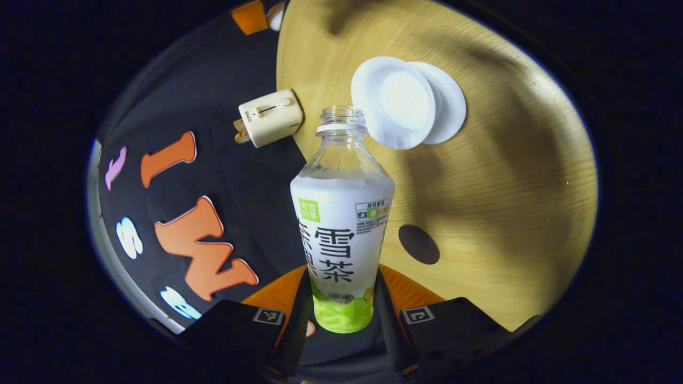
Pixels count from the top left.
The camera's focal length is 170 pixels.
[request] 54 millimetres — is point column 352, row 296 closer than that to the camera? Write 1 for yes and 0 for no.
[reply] 0
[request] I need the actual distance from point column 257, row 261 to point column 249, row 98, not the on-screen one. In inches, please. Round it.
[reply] 25 inches
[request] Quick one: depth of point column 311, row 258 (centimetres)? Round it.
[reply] 9 centimetres
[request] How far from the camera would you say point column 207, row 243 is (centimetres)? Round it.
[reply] 41 centimetres
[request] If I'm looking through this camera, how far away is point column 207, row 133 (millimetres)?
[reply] 392 millimetres
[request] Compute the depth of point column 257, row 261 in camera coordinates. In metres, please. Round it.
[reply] 0.46 metres
